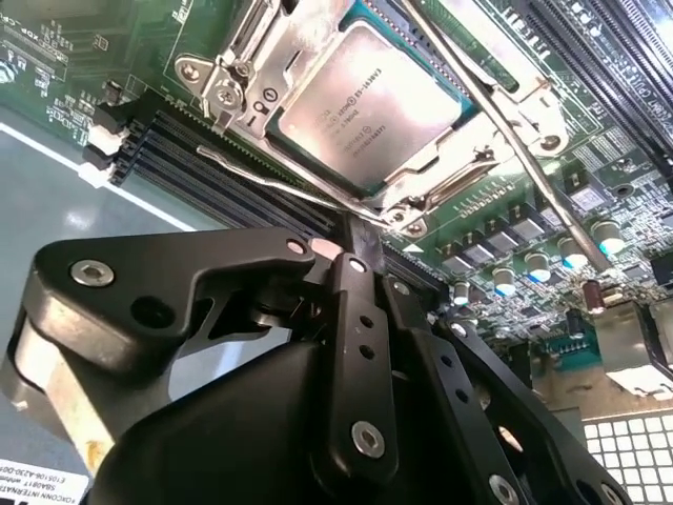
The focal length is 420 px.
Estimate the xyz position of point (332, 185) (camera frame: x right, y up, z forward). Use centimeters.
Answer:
(-0.1, 2.3, 14.5)

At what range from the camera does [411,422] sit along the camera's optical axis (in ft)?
0.260

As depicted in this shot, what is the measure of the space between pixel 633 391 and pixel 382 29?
6.78 inches

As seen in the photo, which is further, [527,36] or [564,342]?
[564,342]

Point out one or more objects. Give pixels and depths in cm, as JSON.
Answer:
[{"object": "cpu", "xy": [363, 104], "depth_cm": 11.4}, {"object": "green motherboard", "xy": [63, 53], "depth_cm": 12.8}]

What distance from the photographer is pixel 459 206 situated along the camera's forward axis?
0.146 metres

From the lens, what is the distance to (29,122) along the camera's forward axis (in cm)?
15.2

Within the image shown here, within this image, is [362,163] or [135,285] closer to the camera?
[135,285]

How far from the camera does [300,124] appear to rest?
12.4 cm

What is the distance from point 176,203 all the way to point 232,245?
85 mm

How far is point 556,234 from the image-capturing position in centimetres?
14.8

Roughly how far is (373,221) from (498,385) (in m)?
0.074

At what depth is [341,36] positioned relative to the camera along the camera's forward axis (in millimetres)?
102

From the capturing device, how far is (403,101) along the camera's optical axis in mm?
112

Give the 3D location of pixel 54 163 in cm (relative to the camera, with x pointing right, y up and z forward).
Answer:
(-10.5, 3.3, 15.4)

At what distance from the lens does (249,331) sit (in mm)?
103

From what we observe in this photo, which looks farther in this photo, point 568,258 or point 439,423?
point 568,258

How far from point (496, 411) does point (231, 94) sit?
0.112 metres
